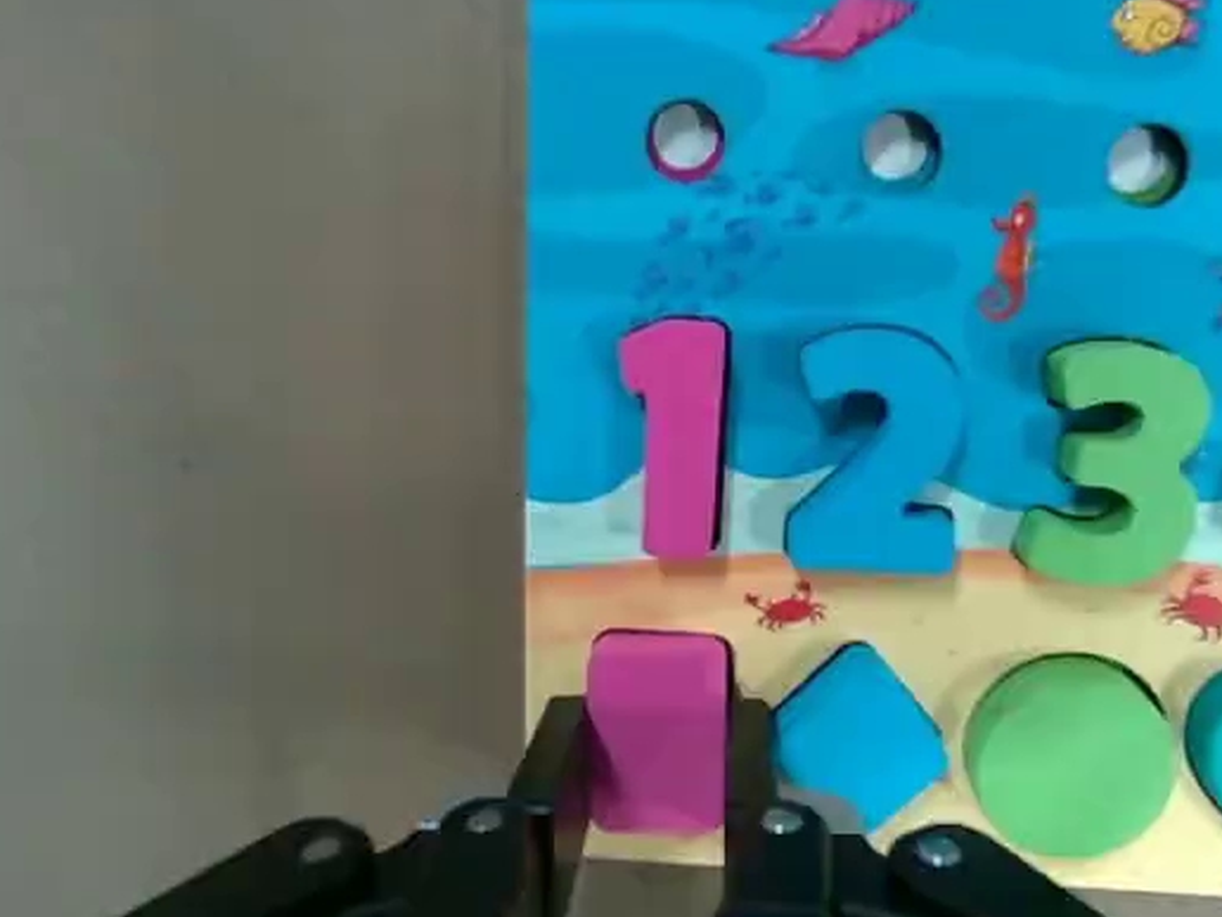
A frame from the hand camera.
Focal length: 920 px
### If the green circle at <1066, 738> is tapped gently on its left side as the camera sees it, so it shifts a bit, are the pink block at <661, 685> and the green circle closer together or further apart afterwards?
further apart

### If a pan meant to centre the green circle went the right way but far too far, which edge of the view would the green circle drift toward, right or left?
left

